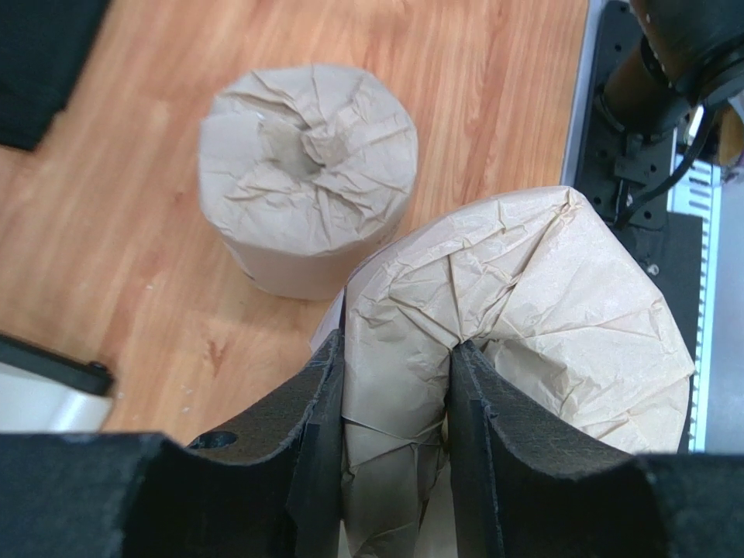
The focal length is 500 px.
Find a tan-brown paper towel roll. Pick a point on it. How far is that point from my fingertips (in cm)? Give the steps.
Where the fingertips would meet: at (402, 347), depth ≈ 14.9 cm
Tan-brown paper towel roll: at (309, 136), depth ≈ 24.2 cm
Ahead = object depth - fingertip depth = 24.2 - 14.9 = 9.3 cm
Right of the fingertips ≈ -4.5 cm
Down from the fingertips ≈ -8.9 cm
Straight-line distance = sqrt(ahead^2 + right^2 + down^2) = sqrt(9.3^2 + (-4.5)^2 + (-8.9)^2) = 13.6 cm
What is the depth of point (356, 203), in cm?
22.8
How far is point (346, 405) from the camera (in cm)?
12.1
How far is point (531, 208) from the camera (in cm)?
13.0
